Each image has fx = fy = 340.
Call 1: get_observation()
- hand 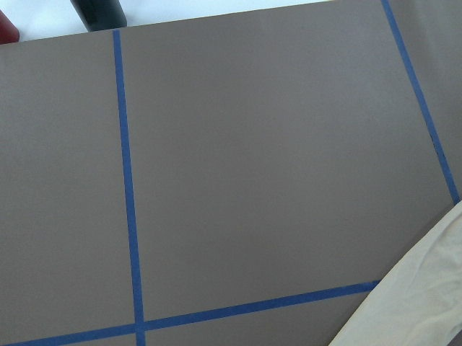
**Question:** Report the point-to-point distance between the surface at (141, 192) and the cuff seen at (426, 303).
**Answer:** 14.1 inches

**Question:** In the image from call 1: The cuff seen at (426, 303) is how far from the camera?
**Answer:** 15.0 inches

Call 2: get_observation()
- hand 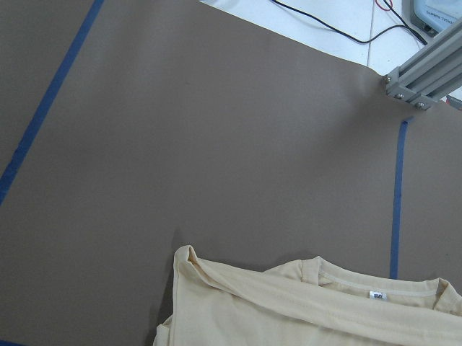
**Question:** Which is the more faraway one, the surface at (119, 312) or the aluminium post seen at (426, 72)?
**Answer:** the aluminium post seen at (426, 72)

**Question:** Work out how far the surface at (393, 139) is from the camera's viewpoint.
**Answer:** 16.8 inches

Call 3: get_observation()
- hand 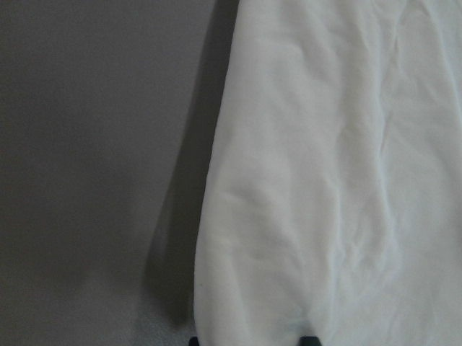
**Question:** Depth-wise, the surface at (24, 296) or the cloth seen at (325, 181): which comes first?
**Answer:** the surface at (24, 296)

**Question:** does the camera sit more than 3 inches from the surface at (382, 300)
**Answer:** yes

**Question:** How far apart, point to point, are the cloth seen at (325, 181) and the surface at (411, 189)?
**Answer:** 2.5 inches

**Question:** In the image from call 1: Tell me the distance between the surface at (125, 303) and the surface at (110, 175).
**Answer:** 6.1 inches

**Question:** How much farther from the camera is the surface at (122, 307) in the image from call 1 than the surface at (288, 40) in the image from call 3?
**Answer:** 8.4 inches

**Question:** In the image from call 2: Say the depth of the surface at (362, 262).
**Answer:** 14.3 inches

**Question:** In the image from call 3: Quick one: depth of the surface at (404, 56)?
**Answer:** 7.7 inches

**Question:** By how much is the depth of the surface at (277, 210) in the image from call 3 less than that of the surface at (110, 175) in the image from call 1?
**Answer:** 10.4 inches

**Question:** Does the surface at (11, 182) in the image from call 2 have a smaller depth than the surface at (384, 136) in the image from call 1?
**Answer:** yes

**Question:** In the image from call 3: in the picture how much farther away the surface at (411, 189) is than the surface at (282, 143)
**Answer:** 1.3 inches

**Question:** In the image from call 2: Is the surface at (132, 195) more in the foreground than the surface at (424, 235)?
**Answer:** yes

